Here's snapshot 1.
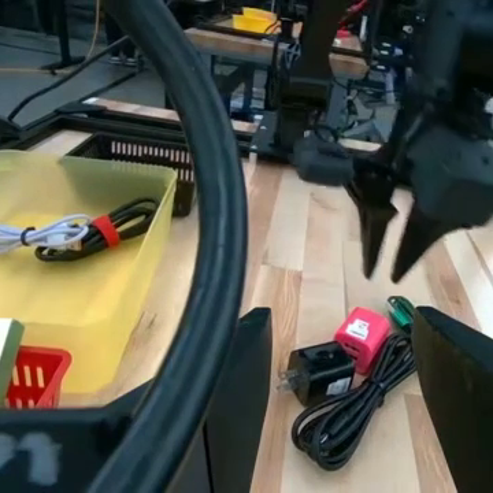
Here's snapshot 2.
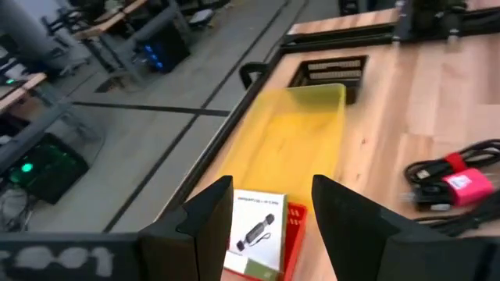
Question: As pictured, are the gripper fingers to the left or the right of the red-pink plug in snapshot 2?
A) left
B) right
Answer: A

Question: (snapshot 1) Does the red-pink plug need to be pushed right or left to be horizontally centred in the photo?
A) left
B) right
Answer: A

